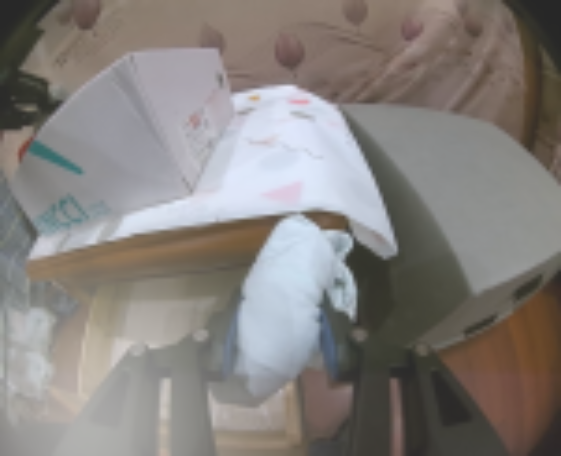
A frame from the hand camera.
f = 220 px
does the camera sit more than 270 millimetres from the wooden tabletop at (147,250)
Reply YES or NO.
NO
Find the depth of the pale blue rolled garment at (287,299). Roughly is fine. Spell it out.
ninety millimetres
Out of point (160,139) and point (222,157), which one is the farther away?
point (222,157)
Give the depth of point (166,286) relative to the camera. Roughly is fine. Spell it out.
three hundred sixty-eight millimetres
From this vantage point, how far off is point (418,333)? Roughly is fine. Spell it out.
one hundred sixty-nine millimetres
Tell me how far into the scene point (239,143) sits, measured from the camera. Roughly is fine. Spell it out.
two hundred millimetres
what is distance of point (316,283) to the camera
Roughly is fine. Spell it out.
one hundred millimetres
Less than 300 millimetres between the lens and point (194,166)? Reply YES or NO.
YES
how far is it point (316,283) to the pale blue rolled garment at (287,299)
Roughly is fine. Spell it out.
eighteen millimetres
